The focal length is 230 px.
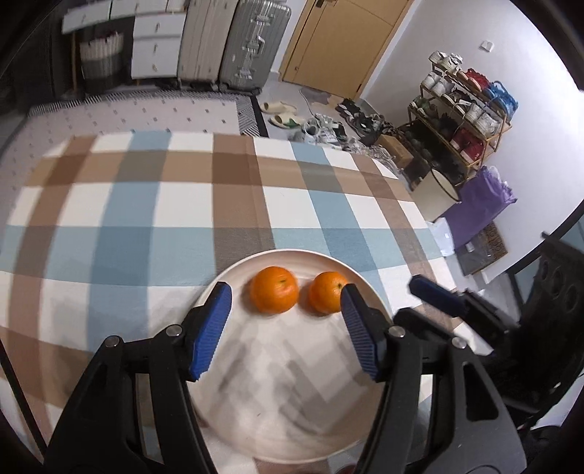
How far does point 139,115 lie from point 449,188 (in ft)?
6.002

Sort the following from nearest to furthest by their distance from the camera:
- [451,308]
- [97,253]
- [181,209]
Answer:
1. [451,308]
2. [97,253]
3. [181,209]

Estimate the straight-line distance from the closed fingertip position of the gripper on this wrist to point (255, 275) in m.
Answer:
0.060

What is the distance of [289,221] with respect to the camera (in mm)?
266

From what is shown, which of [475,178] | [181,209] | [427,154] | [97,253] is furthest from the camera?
[427,154]

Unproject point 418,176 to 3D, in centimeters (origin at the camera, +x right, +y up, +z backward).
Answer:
(90.4, 35.1, -130.9)

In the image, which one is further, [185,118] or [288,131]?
[288,131]

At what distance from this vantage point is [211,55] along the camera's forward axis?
1100 mm

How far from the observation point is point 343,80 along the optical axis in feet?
6.345

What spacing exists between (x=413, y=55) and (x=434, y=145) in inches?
41.97

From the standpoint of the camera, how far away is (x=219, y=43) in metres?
1.039

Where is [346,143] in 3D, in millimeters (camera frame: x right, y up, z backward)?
(374, 522, -1288)

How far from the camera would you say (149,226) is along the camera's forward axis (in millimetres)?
200

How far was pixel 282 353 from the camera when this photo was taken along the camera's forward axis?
0.173 m

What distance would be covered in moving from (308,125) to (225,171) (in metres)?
0.949

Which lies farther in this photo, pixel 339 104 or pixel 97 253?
pixel 339 104

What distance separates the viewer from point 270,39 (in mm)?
1074

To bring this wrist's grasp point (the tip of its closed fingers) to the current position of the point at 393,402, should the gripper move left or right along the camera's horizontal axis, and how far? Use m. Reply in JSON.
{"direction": "right", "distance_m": 0.031}

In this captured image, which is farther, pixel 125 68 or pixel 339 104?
pixel 339 104

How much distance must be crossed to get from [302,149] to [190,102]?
118.8 cm

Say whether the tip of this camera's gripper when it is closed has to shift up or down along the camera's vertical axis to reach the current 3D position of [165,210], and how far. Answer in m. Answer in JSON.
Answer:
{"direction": "up", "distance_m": 0.054}

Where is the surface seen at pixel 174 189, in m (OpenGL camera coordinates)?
(-0.129, 0.045, -0.236)

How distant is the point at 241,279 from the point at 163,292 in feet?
0.237

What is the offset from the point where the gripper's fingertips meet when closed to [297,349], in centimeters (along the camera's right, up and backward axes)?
(1.1, -7.4, -4.8)

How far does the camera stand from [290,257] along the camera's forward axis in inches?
8.23

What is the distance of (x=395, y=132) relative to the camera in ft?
4.930

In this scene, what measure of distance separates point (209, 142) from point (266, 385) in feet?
1.026
